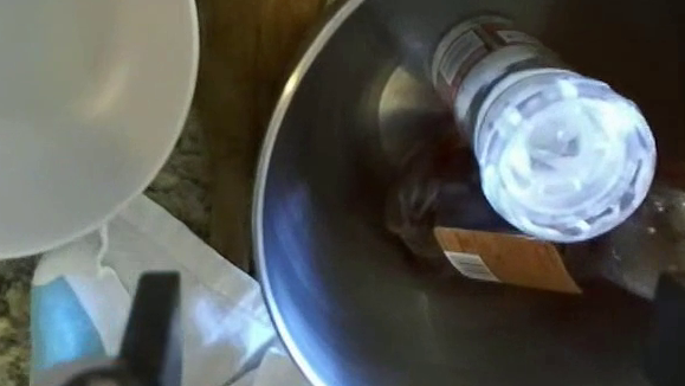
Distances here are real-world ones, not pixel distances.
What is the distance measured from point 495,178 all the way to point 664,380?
0.393ft

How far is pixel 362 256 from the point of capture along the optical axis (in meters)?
0.39

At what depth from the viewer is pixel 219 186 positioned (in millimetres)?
393

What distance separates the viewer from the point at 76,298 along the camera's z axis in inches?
15.70

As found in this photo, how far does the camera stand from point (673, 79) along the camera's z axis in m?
0.35

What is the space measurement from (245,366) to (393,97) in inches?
5.79

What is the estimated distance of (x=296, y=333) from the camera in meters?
0.32

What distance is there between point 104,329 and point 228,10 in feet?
0.54

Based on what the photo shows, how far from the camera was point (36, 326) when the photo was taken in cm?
39.5

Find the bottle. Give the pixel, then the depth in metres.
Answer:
(640, 253), 0.317 metres

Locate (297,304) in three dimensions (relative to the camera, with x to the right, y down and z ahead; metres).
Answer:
(-0.017, 0.042, 0.328)

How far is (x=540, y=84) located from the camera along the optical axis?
26.9 centimetres

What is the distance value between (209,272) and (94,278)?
0.176ft

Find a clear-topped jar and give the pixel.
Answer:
(563,150)

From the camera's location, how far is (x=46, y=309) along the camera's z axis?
391 millimetres

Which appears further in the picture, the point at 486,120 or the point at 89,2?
the point at 89,2

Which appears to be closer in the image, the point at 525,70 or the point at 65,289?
the point at 525,70

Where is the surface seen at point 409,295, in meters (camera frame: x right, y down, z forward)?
(0.030, 0.048, 0.407)
